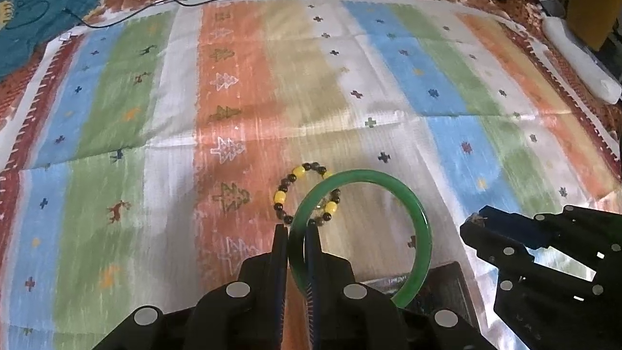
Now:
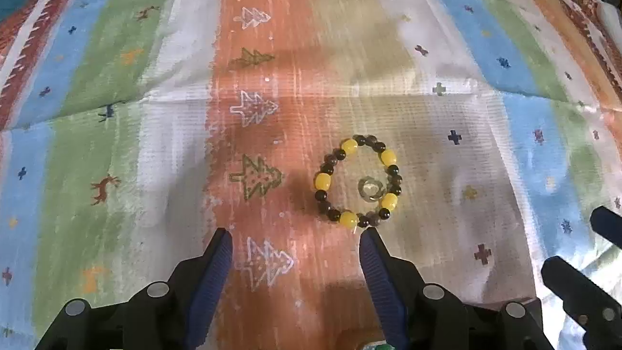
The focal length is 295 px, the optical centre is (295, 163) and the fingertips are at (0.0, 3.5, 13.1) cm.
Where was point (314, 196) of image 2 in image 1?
[273, 207]
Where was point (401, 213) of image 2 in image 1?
[341, 216]
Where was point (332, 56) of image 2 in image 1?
[285, 107]
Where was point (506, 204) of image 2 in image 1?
[433, 204]
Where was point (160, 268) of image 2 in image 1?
[162, 264]
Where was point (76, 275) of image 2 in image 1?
[95, 276]
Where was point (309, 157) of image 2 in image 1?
[269, 181]
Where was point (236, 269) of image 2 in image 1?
[219, 259]
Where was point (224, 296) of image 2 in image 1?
[211, 277]
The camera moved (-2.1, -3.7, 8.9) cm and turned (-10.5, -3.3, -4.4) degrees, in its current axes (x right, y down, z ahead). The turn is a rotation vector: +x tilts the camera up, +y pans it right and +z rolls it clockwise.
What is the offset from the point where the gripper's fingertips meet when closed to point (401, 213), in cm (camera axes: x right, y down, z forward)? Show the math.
Same point in image 1: (341, 216)
Lens distortion: small
With the camera's turn undone = (341, 216) rotated by (10.5, 3.3, 4.4) degrees = (356, 166)
Parallax in y = 166 - 213 = -47 px
Pixels from centre = 166 - 163 = 3 px
Depth = (focal length × move down - pixels from centre × move ahead) / parallax = (295 × (-3.7) - 3 × 8.9) / (-47) = (-1091.5 - 26.7) / (-47) = -1118.2 / (-47) = 23.8 cm
Right of the camera ≈ 9.1 cm
Down from the camera ≈ 4.3 cm
From the fingertips = (right, down, depth) - fingertips = (9.1, 4.3, 23.8) - (0.0, 3.5, 13.1) = (9.1, 0.8, 10.7) cm
Would the fingertips close on that exact spot? no
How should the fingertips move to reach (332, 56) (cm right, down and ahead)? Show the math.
Same point in image 1: (285, 107)
Lens distortion: too large to triangulate
Depth ≈ 29.1 cm
Right of the camera ≈ 3.9 cm
Down from the camera ≈ -11.0 cm
From the fingertips = (right, down, depth) - fingertips = (3.9, -11.0, 29.1) - (0.0, 3.5, 13.1) = (3.9, -14.5, 16.0) cm
Would the fingertips close on that exact spot? no
